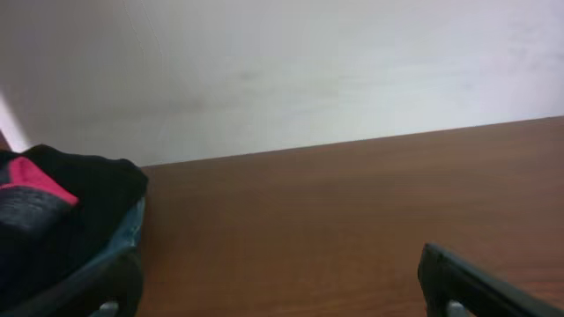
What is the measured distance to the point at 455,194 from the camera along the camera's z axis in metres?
0.428

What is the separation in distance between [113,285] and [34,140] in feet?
2.388

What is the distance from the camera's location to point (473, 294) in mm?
69

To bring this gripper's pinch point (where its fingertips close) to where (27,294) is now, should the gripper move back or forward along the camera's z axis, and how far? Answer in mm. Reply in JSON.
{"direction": "forward", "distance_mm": 152}

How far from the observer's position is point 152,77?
563 mm

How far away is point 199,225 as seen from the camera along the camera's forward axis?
429 millimetres

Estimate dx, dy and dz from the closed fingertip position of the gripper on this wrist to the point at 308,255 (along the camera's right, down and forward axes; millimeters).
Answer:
(33, 86, 259)

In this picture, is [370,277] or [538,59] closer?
[370,277]

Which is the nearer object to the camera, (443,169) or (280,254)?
(280,254)

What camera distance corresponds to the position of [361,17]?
1.728 feet

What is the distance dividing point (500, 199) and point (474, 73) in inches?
11.90

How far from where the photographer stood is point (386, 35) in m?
0.543

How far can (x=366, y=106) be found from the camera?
0.604 m

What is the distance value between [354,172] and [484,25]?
37.8cm

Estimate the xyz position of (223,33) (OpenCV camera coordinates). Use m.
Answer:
(-0.112, -0.234, 0.533)

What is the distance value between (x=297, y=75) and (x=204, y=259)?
38.2 centimetres

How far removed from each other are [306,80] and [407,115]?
235 millimetres

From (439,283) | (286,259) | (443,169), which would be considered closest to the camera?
(439,283)

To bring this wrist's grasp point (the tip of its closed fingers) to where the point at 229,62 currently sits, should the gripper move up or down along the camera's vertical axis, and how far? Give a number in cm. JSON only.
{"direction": "up", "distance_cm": 22.1}

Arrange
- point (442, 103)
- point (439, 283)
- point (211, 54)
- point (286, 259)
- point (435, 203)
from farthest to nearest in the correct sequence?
point (442, 103), point (211, 54), point (435, 203), point (286, 259), point (439, 283)

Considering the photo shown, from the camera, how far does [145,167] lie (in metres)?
0.636

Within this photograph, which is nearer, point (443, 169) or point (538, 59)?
point (443, 169)

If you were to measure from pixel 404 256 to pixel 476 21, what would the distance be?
0.481 metres

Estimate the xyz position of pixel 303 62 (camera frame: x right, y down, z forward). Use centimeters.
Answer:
(4.0, -18.9, 56.1)

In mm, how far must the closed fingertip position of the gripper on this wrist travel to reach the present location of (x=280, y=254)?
280

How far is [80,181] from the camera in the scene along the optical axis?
359 millimetres

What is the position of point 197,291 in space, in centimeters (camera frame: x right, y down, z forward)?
(-9.7, 15.1, 32.5)
